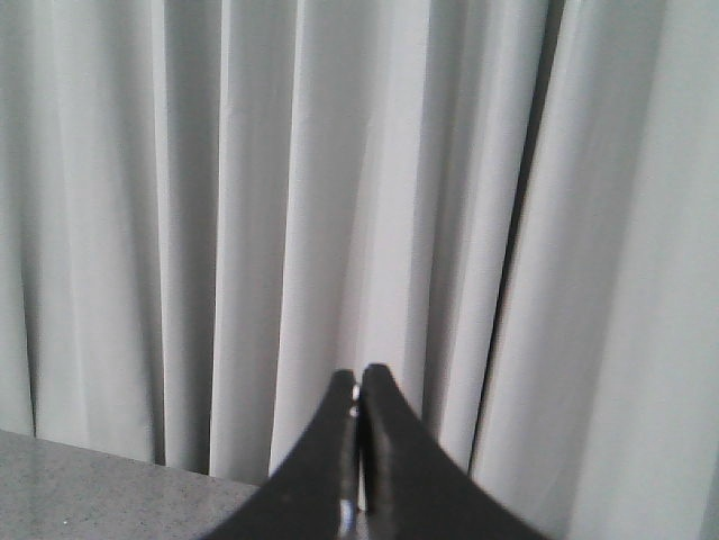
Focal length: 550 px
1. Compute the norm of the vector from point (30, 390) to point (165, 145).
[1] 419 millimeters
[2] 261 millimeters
1
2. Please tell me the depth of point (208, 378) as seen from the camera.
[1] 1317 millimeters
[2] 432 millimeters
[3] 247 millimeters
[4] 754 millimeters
4
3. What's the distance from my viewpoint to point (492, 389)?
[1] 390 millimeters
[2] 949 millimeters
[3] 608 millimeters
3
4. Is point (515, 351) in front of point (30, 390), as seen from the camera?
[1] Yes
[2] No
1
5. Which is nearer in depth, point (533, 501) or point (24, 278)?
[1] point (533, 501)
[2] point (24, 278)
1
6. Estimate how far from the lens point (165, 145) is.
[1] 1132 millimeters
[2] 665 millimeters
2
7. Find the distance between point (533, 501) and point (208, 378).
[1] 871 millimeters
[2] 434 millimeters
2
